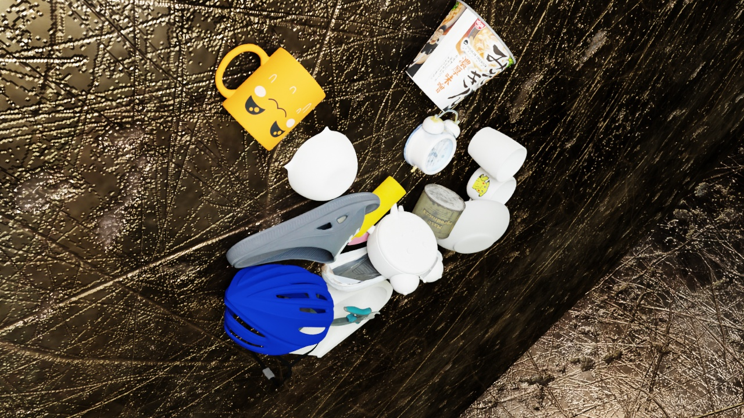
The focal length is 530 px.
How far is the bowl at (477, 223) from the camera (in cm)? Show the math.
Edges: (496, 201), (458, 253)
Actual size across the view ≈ 13.7 cm
Size in pixels = √((496 − 458)² + (253 − 201)²) = 64 px
Depth = focal length × actual size / size in pixels = 530 × 13.7 / 64 = 113.5 cm
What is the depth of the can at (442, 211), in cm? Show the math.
Edges: (460, 196), (436, 238)
Actual size across the view ≈ 9.5 cm
Size in pixels = √((460 − 436)² + (238 − 196)²) = 48 px
Depth = focal length × actual size / size in pixels = 530 × 9.5 / 48 = 104.9 cm
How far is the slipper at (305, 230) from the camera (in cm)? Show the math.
Edges: (232, 266), (379, 200)
Actual size across the view ≈ 25.3 cm
Size in pixels = √((379 − 232)² + (266 − 200)²) = 161 px
Depth = focal length × actual size / size in pixels = 530 × 25.3 / 161 = 83.3 cm
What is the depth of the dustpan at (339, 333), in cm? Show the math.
Edges: (292, 353), (387, 281)
Actual size across the view ≈ 25.3 cm
Size in pixels = √((387 − 292)² + (353 − 281)²) = 119 px
Depth = focal length × actual size / size in pixels = 530 × 25.3 / 119 = 112.7 cm
